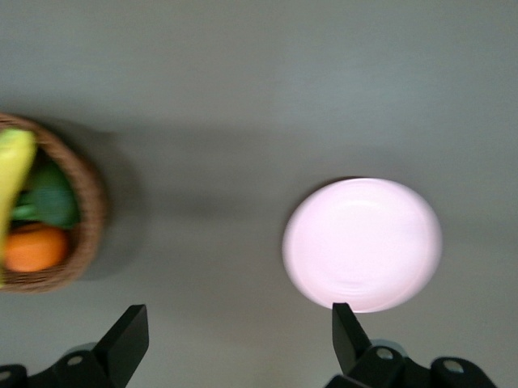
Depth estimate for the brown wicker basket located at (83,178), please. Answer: 376 mm
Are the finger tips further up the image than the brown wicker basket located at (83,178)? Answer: No
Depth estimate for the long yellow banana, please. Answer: 339 mm
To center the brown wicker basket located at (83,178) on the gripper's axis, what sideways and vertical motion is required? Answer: Left by 202 mm and up by 55 mm
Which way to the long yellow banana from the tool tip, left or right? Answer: Left
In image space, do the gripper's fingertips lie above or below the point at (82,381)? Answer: Above
